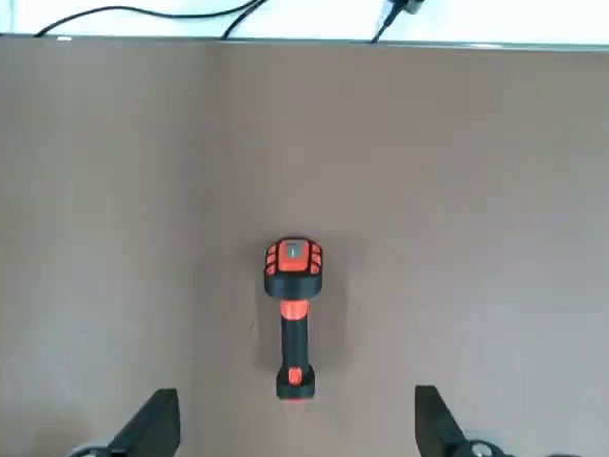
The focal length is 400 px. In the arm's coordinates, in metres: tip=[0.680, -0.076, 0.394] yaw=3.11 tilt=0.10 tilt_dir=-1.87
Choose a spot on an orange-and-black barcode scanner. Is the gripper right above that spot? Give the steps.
Orange-and-black barcode scanner: at (294, 259)
Going straight down, the gripper lands at: (308, 292)
Error right in the picture: about -0.017 m
Error up in the picture: about 0.036 m
Picture right, in the arm's axes = (cos(yaw), sin(yaw)) = (cos(3.11), sin(3.11)) = (-1.000, 0.032)
Picture up, in the arm's axes = (-sin(yaw), cos(yaw)) = (-0.032, -1.000)
Move = error right * picture right + error up * picture up = -0.017 * (-1.000, 0.032) + 0.036 * (-0.032, -1.000) = (0.016, -0.037) m
New position = tip + move = (0.680, -0.076) + (0.016, -0.037) = (0.696, -0.113) m
Distance to move = sqrt(0.016^2 + (-0.037)^2) = 0.040 m
Lined up (within 0.02 m)? 0.040 >= 0.02, so no
